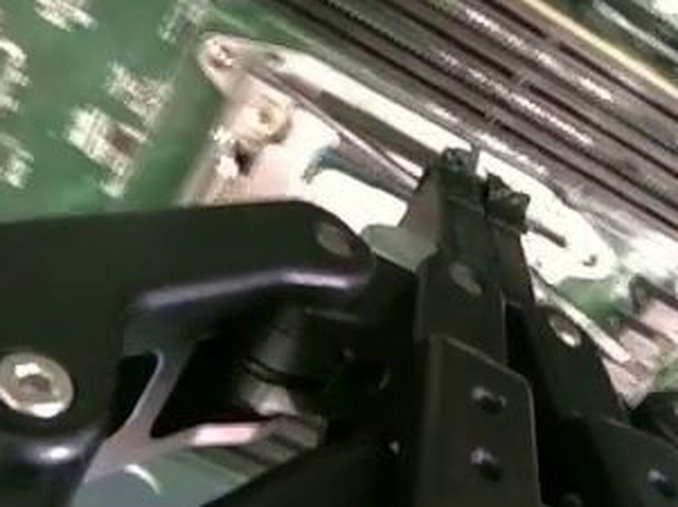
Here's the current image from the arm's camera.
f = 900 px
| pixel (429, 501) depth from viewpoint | 7.4 cm |
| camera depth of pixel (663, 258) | 20.4 cm |
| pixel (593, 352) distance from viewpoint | 12.0 cm |
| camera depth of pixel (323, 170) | 19.1 cm |
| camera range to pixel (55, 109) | 19.7 cm |
